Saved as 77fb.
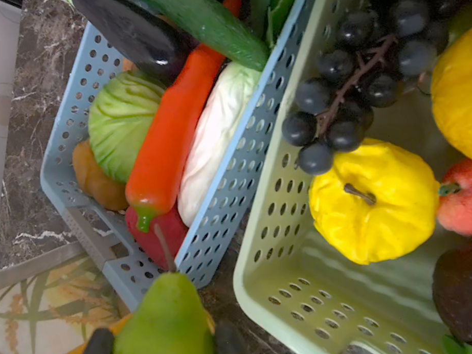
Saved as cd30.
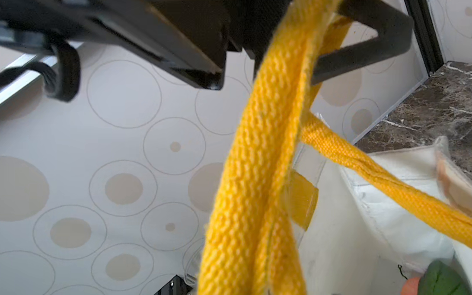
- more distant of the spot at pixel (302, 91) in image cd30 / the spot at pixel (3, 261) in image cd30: spot at pixel (3, 261) in image cd30
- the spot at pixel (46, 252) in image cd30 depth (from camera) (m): 0.598
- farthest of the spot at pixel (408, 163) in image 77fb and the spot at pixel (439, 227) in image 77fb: spot at pixel (439, 227) in image 77fb
